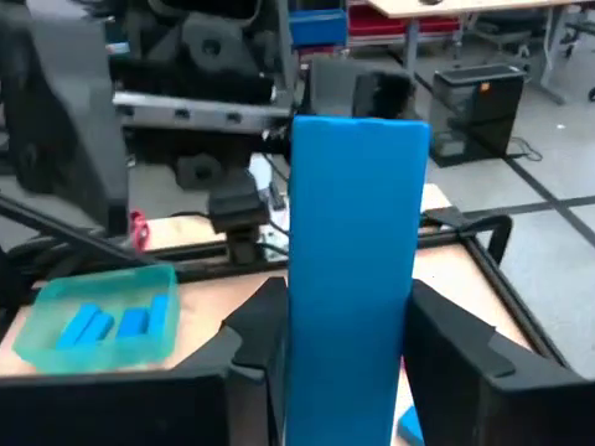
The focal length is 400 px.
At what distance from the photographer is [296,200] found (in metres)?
0.087

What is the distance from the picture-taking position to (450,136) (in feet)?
7.876

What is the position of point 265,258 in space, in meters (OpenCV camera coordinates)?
(-0.051, 0.058, 0.665)

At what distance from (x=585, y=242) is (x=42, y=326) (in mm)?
2130

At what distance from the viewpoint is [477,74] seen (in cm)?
226.7

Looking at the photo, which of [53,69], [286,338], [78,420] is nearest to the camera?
[78,420]

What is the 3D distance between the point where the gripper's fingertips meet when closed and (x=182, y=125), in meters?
0.098

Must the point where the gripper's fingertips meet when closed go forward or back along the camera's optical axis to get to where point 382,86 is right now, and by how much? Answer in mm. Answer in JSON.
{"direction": "forward", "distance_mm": 66}

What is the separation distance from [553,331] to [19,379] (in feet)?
5.832

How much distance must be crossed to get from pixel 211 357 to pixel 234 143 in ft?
0.423

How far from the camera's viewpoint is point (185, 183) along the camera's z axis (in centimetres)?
18.8

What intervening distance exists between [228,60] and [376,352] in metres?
0.126

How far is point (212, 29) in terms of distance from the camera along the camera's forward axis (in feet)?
0.515

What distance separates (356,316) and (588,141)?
3191 millimetres

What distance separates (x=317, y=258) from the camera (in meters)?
0.089

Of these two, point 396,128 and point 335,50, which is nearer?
point 396,128

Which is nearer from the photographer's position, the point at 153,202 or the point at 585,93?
the point at 153,202

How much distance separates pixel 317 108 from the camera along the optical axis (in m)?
0.147

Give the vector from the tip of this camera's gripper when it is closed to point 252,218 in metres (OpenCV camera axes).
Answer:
(-0.080, -0.025, 0.473)

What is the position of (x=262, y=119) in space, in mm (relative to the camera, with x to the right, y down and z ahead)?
(-14, -43, 167)

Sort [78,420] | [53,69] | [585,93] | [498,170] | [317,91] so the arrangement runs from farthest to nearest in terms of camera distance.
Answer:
[585,93] → [498,170] → [317,91] → [53,69] → [78,420]

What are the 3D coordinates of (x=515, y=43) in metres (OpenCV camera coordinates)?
(1.984, -1.634, 3.536)

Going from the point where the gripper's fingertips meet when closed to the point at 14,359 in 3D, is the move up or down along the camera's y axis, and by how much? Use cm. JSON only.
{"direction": "down", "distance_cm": 17.1}

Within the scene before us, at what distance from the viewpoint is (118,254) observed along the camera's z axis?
2.003ft

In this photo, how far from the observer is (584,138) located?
8.534ft

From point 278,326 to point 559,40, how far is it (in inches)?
156.76

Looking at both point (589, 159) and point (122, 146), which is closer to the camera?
point (122, 146)
